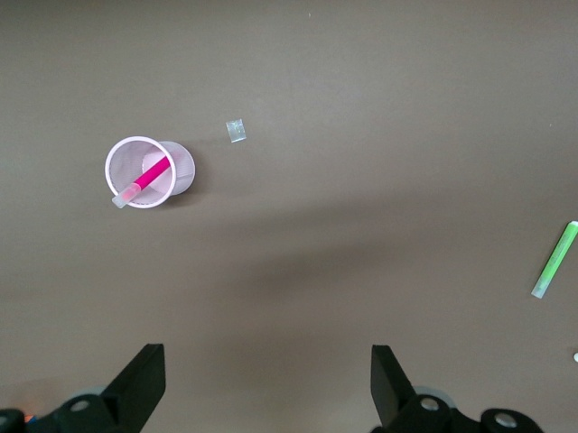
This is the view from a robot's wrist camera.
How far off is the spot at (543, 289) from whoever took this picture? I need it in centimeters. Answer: 55.6 cm
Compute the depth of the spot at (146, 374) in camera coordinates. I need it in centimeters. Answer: 13.1 cm
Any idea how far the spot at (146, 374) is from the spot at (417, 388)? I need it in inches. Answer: 23.2 in
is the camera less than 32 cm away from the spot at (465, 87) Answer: no
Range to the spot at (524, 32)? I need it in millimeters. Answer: 483 mm
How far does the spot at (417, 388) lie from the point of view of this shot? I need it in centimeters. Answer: 60.0 cm
